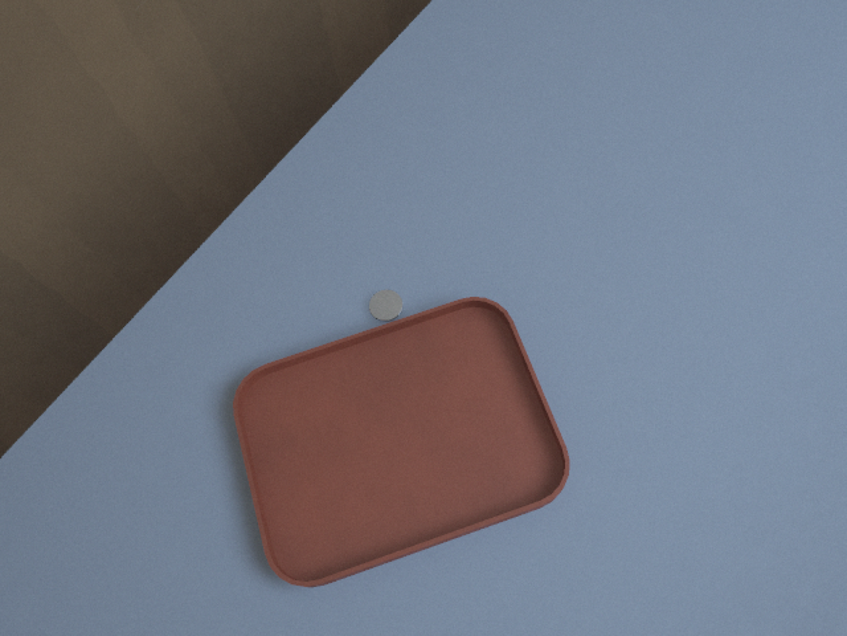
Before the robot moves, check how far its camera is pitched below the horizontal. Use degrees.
Approximately 67 deg
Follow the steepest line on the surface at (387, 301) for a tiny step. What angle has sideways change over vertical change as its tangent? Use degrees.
Approximately 90 deg
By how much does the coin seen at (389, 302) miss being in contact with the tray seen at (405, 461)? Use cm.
Approximately 0.7 cm
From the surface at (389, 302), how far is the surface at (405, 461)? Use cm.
Approximately 11.0 cm
